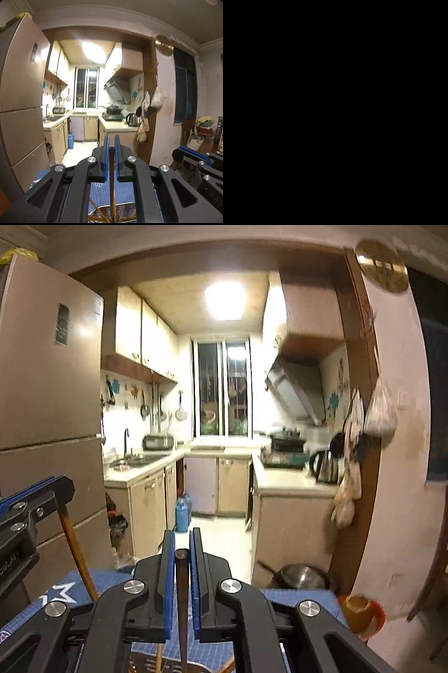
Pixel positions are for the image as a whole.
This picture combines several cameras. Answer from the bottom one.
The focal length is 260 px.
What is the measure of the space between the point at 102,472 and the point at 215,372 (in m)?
2.622

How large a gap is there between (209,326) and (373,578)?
10.138 feet

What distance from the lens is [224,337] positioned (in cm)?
326.4

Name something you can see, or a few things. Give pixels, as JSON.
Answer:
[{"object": "blue star-print cloth", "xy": [64, 598]}]

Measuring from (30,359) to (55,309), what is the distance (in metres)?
0.251

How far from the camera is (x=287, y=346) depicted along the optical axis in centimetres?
160.6

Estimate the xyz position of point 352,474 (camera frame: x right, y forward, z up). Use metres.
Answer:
(0.668, 1.198, -0.116)

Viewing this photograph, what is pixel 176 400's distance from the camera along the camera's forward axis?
333.1cm

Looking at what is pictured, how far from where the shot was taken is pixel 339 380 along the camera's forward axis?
5.133ft

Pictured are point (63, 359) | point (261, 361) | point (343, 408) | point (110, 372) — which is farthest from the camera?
point (261, 361)

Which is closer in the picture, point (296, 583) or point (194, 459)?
point (296, 583)

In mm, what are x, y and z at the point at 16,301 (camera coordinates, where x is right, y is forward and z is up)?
(-638, 526, 513)

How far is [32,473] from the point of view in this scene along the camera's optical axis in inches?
26.44

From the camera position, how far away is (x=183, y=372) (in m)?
3.291

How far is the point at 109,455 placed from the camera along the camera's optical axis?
2224 mm

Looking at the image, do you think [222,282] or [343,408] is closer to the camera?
[343,408]

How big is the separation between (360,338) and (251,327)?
2.143 m

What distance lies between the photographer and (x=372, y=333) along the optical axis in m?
1.020
